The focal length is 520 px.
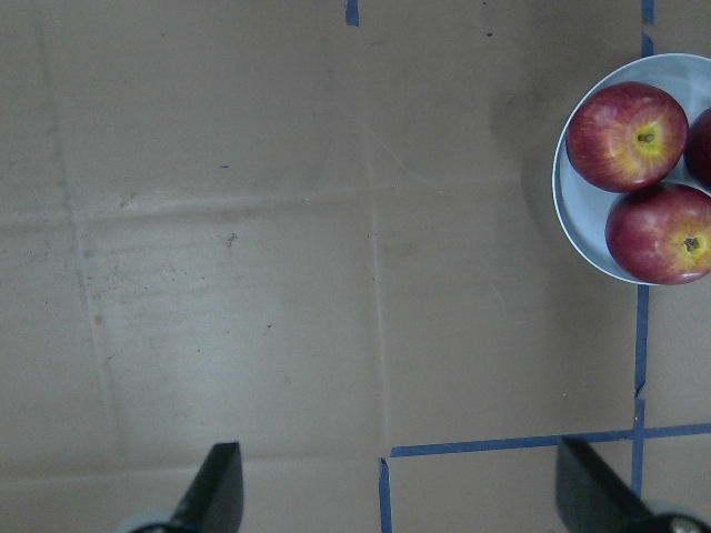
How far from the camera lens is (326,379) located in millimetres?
460

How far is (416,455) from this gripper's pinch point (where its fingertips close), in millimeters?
336

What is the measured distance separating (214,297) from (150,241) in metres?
0.071

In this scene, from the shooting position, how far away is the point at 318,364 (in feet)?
1.501

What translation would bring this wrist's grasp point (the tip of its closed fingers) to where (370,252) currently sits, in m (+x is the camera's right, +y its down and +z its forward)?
(-0.001, -0.071, 0.281)

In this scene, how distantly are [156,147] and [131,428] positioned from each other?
25.1 cm

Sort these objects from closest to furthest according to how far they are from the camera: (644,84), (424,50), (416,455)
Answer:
(644,84)
(424,50)
(416,455)

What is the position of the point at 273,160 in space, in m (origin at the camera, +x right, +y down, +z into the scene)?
(-0.069, -0.089, 0.427)

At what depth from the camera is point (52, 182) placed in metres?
0.430

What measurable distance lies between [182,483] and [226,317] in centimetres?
16.5

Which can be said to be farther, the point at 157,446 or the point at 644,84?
the point at 157,446

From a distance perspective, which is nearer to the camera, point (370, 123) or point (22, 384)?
point (370, 123)

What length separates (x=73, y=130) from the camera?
422 millimetres

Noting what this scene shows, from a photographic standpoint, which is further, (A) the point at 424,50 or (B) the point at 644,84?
(A) the point at 424,50

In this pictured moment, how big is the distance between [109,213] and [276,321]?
167 mm

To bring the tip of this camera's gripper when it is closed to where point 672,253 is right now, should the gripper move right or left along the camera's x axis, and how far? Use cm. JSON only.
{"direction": "right", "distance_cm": 21.4}

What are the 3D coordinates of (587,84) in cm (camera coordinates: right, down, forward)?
(18.7, -14.9, 41.8)

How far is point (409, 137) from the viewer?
42.5 centimetres

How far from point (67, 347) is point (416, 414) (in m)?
0.315

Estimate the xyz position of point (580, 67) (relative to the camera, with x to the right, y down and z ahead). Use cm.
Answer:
(18.1, -16.3, 41.6)

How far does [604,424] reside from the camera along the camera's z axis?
47.0 centimetres

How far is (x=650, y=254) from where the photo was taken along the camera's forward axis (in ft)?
1.237

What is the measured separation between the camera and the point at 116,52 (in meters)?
0.412

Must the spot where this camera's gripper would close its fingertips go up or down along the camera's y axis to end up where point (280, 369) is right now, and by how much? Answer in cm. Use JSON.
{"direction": "down", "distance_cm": 3.2}

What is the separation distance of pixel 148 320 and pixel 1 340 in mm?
132

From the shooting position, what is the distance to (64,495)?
0.477 m

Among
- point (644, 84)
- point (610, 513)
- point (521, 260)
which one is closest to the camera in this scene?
point (610, 513)
